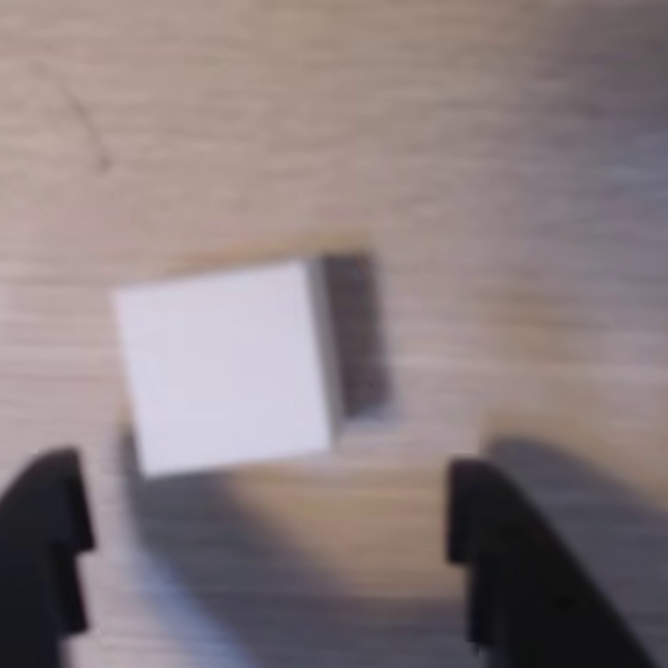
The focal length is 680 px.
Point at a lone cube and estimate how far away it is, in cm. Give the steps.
Pixel: (225, 365)
Opposite edges: (215, 273), (243, 464)
Span in pixels = sqrt((243 - 215)**2 + (464 - 273)**2) = 193 px
Actual span ~ 3.3 cm
Depth = focal length * actual span / span in pixels = 680 * 3.3 / 193 = 11.6 cm
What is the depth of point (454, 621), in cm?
13.8
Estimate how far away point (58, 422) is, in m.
0.14
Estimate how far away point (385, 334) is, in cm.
13.6
